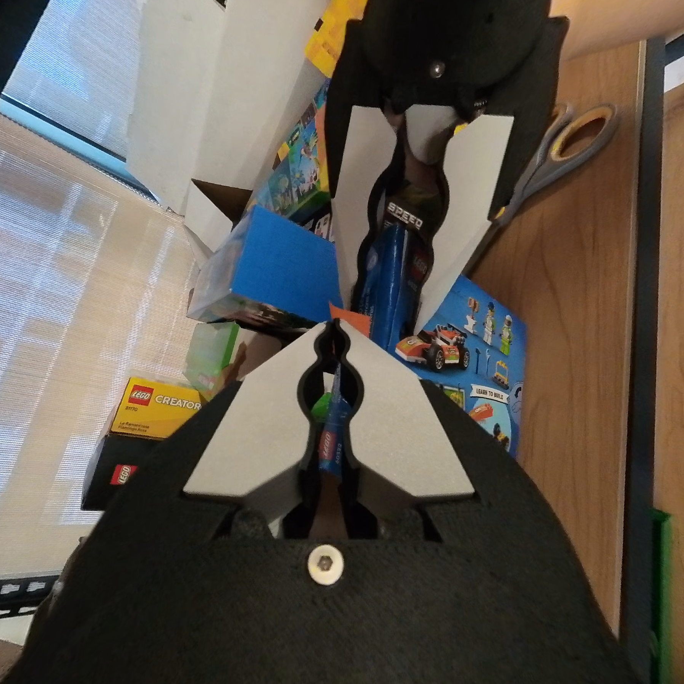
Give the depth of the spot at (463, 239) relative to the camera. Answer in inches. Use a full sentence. Along the camera's viewing axis, the spot at (463, 239) is 5.8 in out.
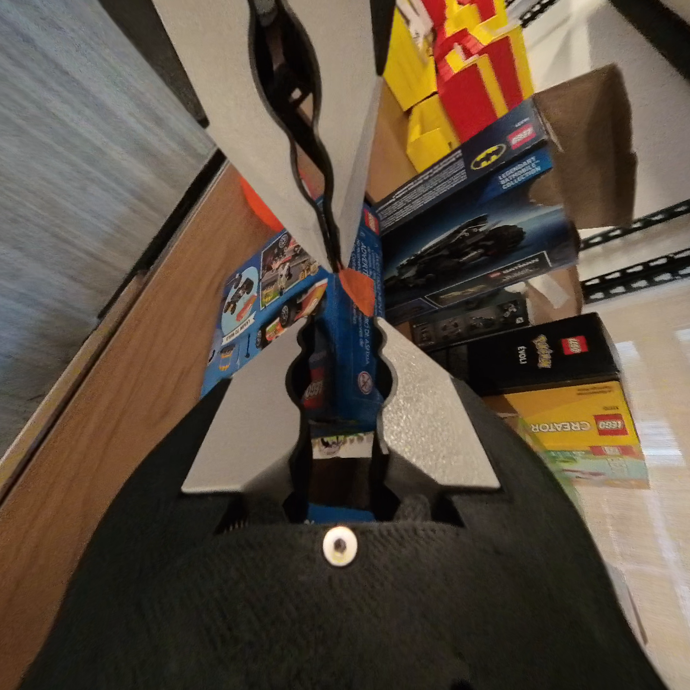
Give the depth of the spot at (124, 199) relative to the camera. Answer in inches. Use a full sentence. Along the camera's viewing axis, the spot at (124, 199) is 52.9 in out.
